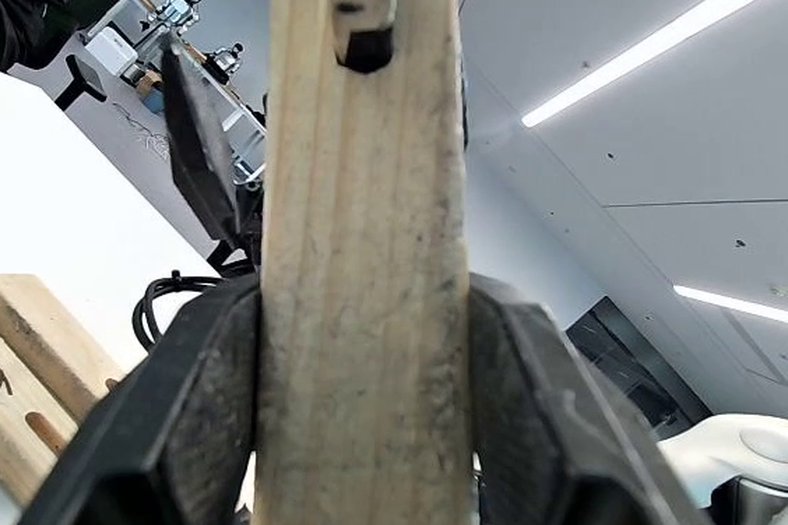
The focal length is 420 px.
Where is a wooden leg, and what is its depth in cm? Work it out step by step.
Pixel: (363, 450)
Opposite edges: (266, 209), (463, 209)
Size in the image = 463 − 266 = 197 px
Real size ≈ 3.8 cm
Depth = focal length × real size ÷ size in the image = 420 × 3.8 ÷ 197 = 8.1 cm
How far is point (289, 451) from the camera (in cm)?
7.7
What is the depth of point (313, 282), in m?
0.080
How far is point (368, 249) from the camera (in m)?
0.080
